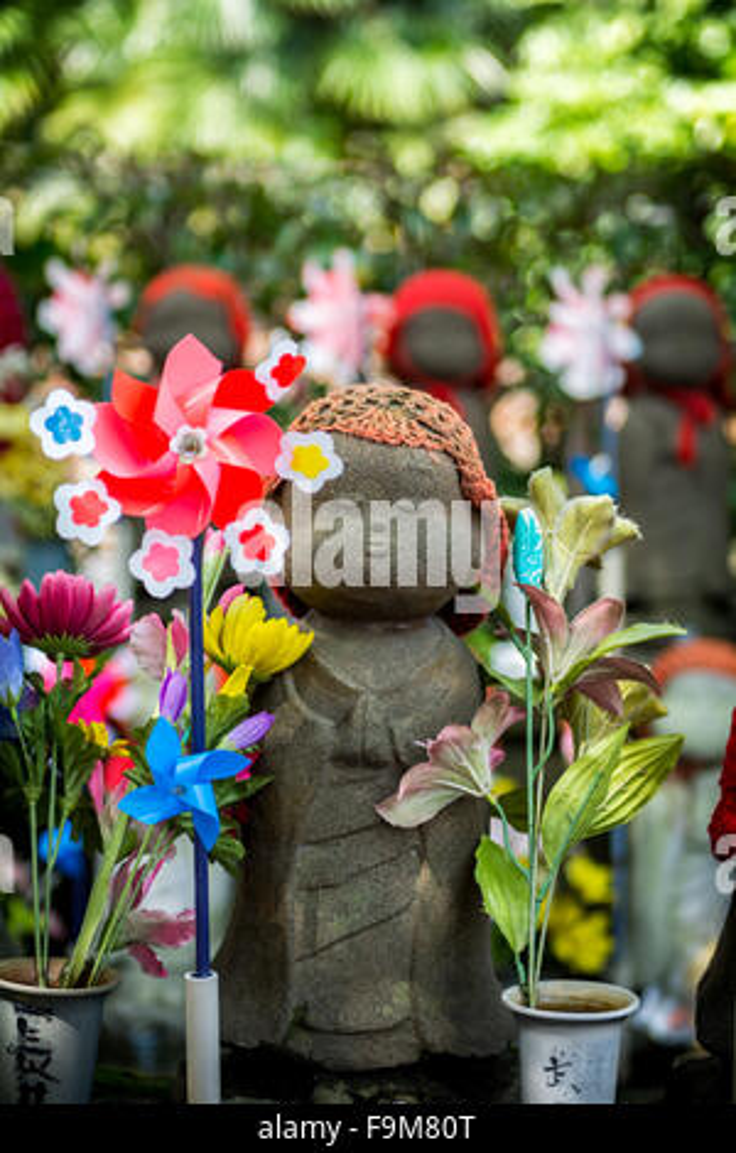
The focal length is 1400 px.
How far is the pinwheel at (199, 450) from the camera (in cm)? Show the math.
Endpoints: (189, 337), (189, 539)
Physical size ≈ 18.5 cm
Size in the image = 539 - 337 = 202 px
Distance from the camera = focal length * physical size / size in the image = 1400 * 18.5 / 202 = 128.2 cm
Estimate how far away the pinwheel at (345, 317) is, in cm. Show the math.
Endpoints: (337, 249), (337, 386)
Physical size ≈ 32.6 cm
Size in the image = 386 - 249 = 137 px
Distance from the camera = focal length * physical size / size in the image = 1400 * 32.6 / 137 = 333.1 cm
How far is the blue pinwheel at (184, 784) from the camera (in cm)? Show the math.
Endpoints: (172, 723), (131, 818)
Physical size ≈ 9.1 cm
Size in the image = sqrt((172 - 131)^2 + (818 - 723)^2) = 103 px
Distance from the camera = focal length * physical size / size in the image = 1400 * 9.1 / 103 = 123.7 cm
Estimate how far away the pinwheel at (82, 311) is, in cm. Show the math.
Endpoints: (99, 275), (76, 373)
Physical size ≈ 23.6 cm
Size in the image = sqrt((99 - 76)^2 + (373 - 275)^2) = 101 px
Distance from the camera = focal length * physical size / size in the image = 1400 * 23.6 / 101 = 327.1 cm
